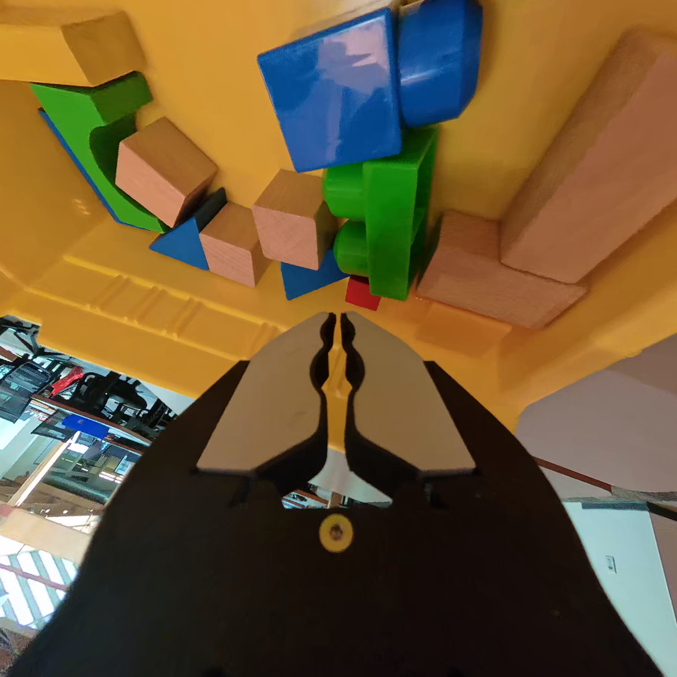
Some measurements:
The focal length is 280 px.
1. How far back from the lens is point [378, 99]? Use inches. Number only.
3.1
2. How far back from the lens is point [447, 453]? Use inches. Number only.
2.6
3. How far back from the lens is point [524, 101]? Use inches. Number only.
3.7
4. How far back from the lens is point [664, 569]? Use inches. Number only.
84.5
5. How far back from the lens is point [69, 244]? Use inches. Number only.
6.8
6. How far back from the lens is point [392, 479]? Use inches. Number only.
2.7
